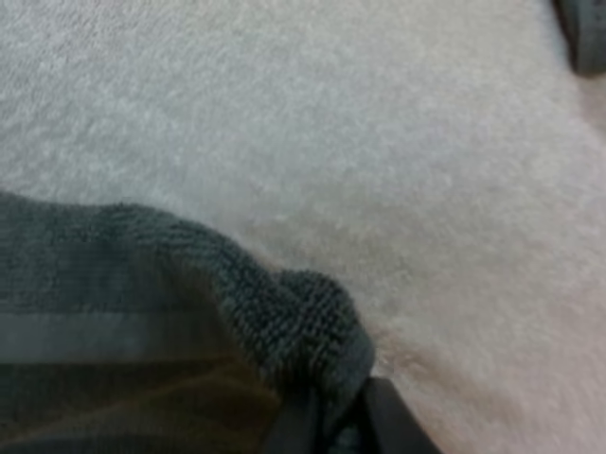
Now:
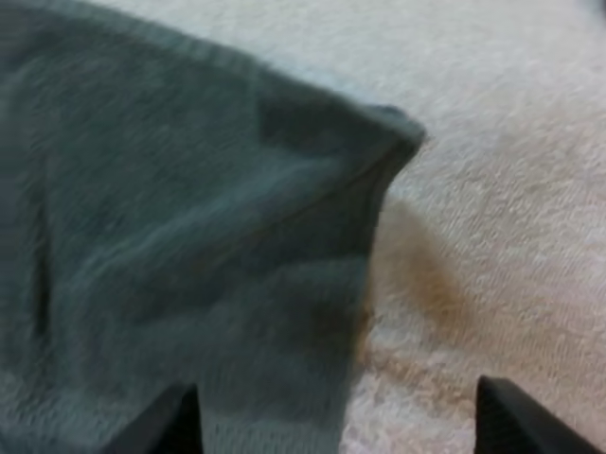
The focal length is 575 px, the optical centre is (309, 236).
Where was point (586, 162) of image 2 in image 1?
[539, 183]
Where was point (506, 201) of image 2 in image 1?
[471, 204]
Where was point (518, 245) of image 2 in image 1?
[476, 243]
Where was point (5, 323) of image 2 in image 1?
out of view
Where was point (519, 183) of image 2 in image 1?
[484, 191]
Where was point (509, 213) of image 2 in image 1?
[473, 214]
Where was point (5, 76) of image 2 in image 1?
out of view
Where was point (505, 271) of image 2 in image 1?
[462, 264]
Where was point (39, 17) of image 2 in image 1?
out of view
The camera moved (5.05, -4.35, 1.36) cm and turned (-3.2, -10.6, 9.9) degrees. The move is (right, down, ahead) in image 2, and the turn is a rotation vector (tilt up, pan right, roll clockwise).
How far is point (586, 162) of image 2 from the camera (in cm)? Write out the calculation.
Match in image 1: (539, 183)
Lens distortion: small
Without the rotation = (539, 183) rotated by (3.2, 10.6, -9.9) degrees = (659, 91)
Parallax in x = 659 - 586 = 73 px
Pixels from centre = 659 - 309 = 350 px
Depth = (focal length * move right - pixels from centre * move ahead) / parallax = (575 * 5.05 - 350 * 1.36) / 73 = (2903.75 - 476) / 73 = 2427.75 / 73 = 33.3 cm
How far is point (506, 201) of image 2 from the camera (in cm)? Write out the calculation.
Match in image 1: (471, 204)
Lens distortion: small
Without the rotation = (471, 204) rotated by (3.2, 10.6, -9.9) degrees = (583, 129)
Parallax in x = 583 - 506 = 77 px
Pixels from centre = 583 - 309 = 274 px
Depth = (focal length * move right - pixels from centre * move ahead) / parallax = (575 * 5.05 - 274 * 1.36) / 77 = (2903.75 - 372.64) / 77 = 2531.11 / 77 = 32.9 cm
